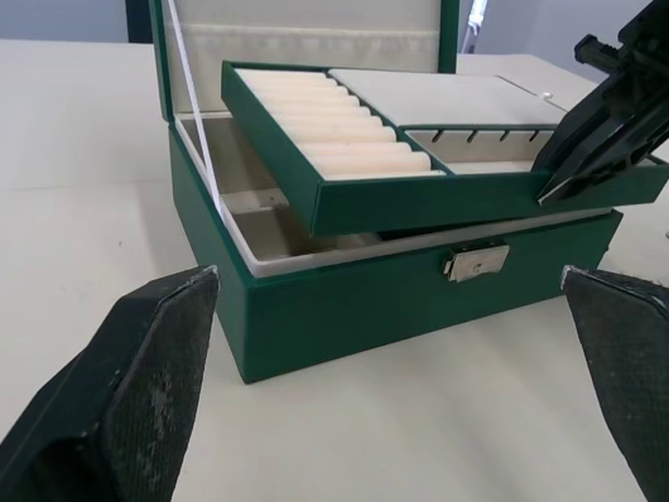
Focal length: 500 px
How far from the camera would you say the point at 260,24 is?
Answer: Estimated at 32.5 centimeters.
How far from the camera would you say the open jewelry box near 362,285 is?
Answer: Estimated at 21.9 centimeters.
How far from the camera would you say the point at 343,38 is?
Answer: Estimated at 35.3 centimeters.
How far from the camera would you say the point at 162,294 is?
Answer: Estimated at 7.7 centimeters.
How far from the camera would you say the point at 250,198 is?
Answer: Estimated at 33.8 centimeters.
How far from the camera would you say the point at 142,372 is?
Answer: Estimated at 6.5 centimeters.
